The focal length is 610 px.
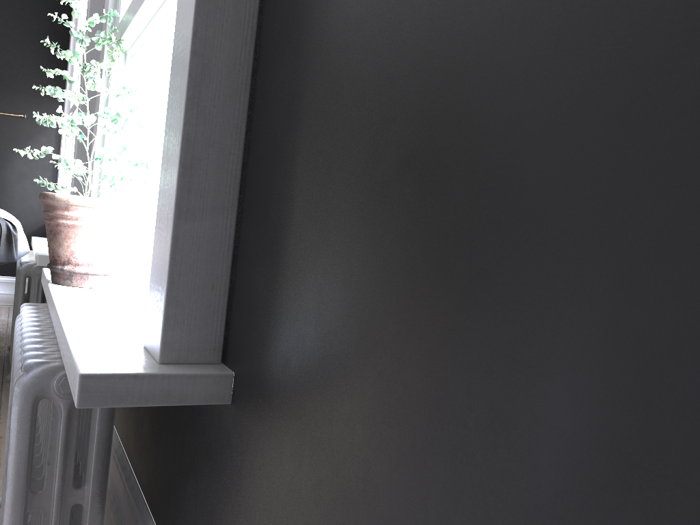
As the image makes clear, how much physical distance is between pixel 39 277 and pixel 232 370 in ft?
11.0

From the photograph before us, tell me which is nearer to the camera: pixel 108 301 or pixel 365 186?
pixel 365 186

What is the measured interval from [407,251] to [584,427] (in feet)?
1.02

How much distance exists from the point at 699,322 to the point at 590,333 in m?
0.09

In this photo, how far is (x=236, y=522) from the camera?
3.87 ft

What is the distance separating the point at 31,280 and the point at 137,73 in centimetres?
200

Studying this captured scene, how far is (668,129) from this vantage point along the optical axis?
45cm

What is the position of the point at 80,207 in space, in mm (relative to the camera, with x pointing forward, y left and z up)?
(2219, 987, 246)

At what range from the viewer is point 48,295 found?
2214 mm

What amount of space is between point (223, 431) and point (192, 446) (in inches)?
9.6

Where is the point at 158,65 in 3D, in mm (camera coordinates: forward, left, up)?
(2785, 878, 959)

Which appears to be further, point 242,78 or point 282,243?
point 242,78

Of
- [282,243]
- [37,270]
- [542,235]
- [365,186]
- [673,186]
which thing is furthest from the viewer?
[37,270]

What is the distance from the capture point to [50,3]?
686 cm

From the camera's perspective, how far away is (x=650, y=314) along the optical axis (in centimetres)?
45

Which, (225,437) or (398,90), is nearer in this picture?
(398,90)

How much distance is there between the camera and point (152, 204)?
9.31ft

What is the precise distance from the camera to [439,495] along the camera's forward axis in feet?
2.13

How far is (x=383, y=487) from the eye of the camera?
29.3 inches

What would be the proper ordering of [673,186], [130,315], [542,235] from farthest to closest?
[130,315] > [542,235] > [673,186]

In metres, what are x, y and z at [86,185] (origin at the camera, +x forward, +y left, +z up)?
(2.43, 1.06, 0.36)

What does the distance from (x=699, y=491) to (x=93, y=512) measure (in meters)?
1.61

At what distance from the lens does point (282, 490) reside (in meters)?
1.00
